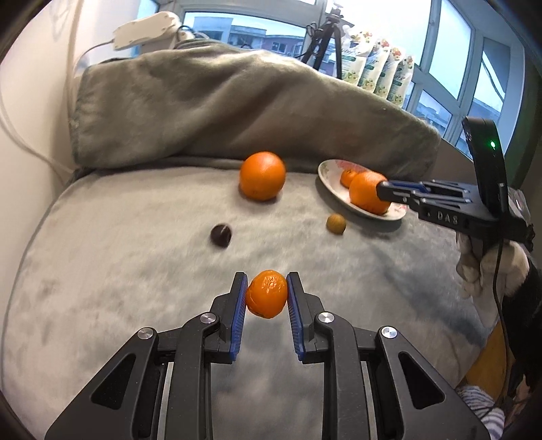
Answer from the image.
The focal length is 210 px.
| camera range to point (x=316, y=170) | 39.8 cm |
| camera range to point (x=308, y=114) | 30.3 cm |
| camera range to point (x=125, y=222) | 20.8 cm |
